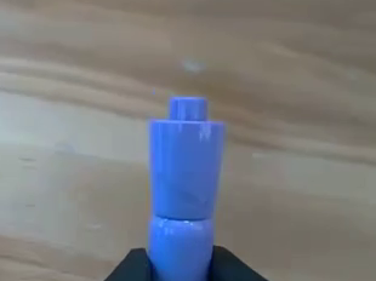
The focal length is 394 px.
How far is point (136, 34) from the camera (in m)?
0.13
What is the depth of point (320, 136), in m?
0.12
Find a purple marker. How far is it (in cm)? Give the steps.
Pixel: (181, 222)
Edge pixels: (147, 255), (211, 256)
Apparent size = √((211 − 147)² + (256 − 255)²) = 64 px
Real size ≈ 1.6 cm
Depth = focal length × real size / apparent size = 394 × 1.6 / 64 = 9.9 cm
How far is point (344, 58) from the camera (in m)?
0.12
